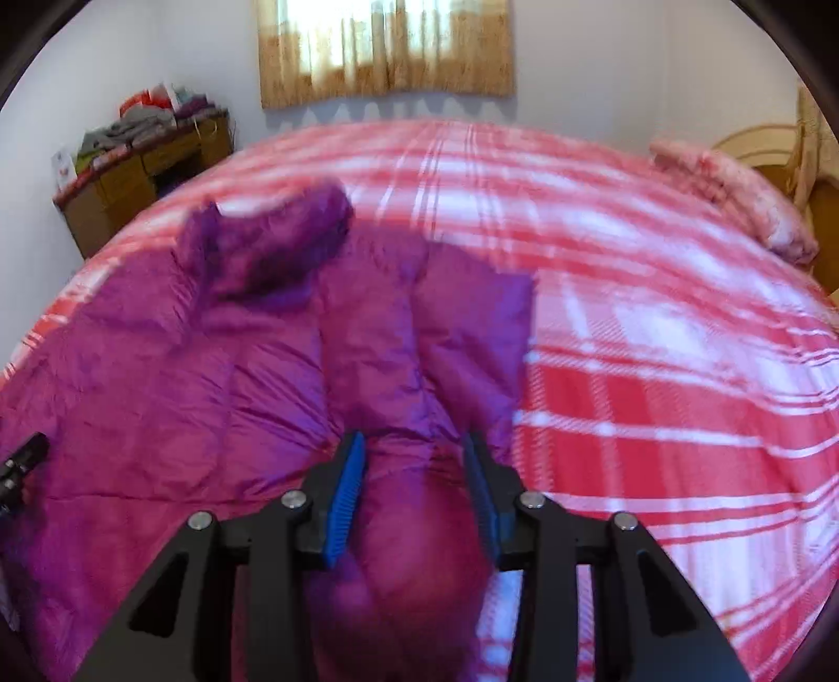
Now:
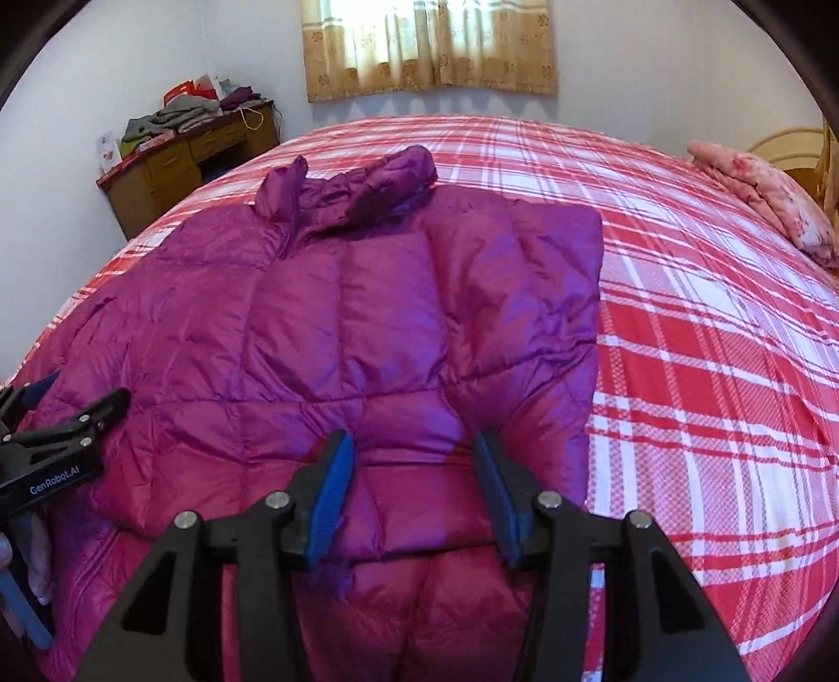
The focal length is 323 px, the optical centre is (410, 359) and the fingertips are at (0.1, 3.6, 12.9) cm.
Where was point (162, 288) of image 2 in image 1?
[88, 353]
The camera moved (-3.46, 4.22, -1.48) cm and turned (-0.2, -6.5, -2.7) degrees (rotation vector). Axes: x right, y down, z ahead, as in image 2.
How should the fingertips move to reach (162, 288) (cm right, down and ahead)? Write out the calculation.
Same point in image 1: (88, 353)
Lens distortion: too large to triangulate
Estimated depth: about 19.3 cm
Right of the camera: about -19.4 cm
Down from the camera: about -5.5 cm
From the fingertips = (right, down, depth) - fingertips = (-19.4, -5.5, 19.3) - (0.1, 3.6, 12.9) = (-19.5, -9.1, 6.4) cm
Between the fingers? no
